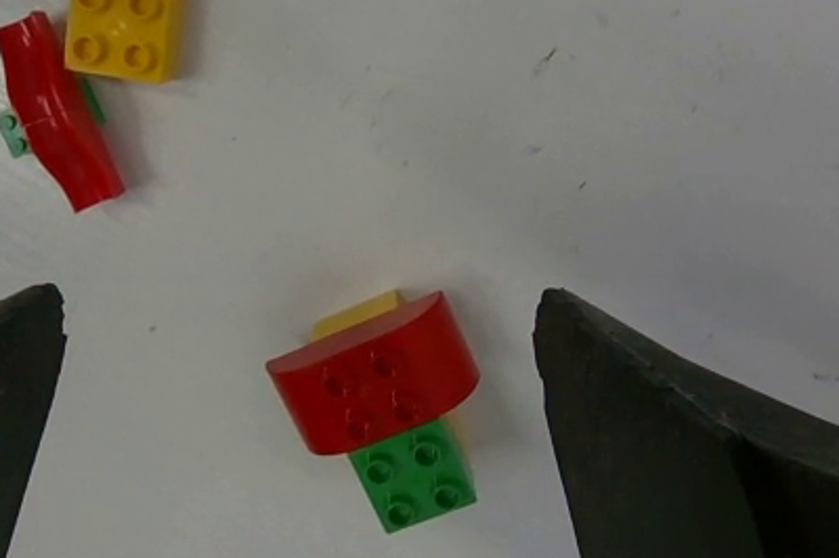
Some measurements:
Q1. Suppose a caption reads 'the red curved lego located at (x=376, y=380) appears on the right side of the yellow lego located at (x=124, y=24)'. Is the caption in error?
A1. No.

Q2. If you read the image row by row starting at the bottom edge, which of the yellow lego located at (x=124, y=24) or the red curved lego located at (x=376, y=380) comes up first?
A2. The red curved lego.

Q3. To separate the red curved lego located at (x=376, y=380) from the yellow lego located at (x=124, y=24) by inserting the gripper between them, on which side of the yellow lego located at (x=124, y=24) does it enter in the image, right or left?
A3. Right.

